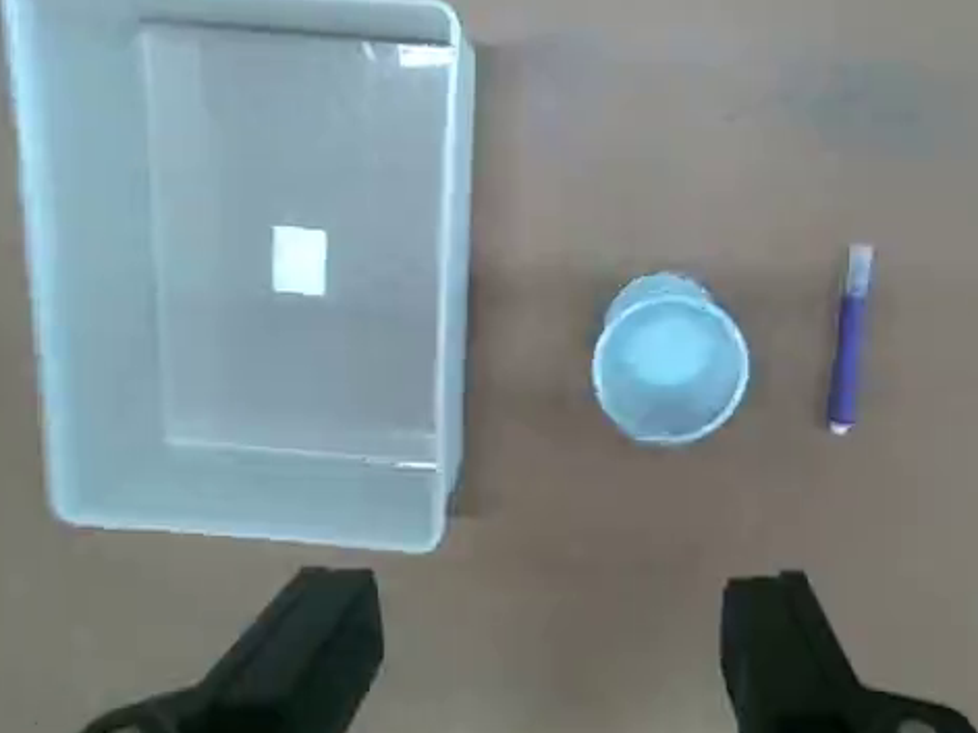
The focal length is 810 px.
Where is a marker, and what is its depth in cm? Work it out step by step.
Location: (844, 387)
Opposite edges: (839, 434), (859, 247)
Size in pixels = sqrt((859 - 839)^2 + (434 - 247)^2) = 188 px
True size ≈ 13.2 cm
Depth = focal length * true size / size in pixels = 810 * 13.2 / 188 = 56.9 cm
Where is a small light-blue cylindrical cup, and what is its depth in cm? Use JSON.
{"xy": [669, 356], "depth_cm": 53.4}
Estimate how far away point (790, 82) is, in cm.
52.4
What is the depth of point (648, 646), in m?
0.62
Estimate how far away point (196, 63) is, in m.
0.53
